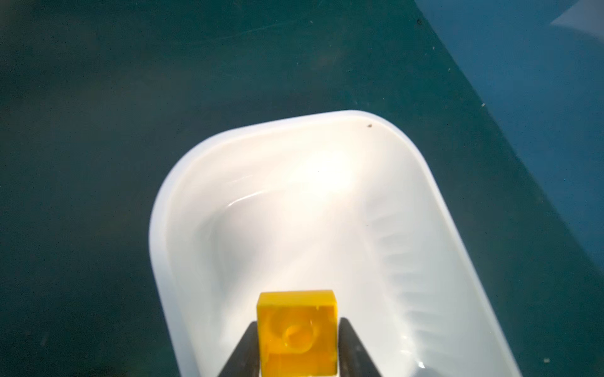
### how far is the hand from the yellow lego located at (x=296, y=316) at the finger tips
0.7 in

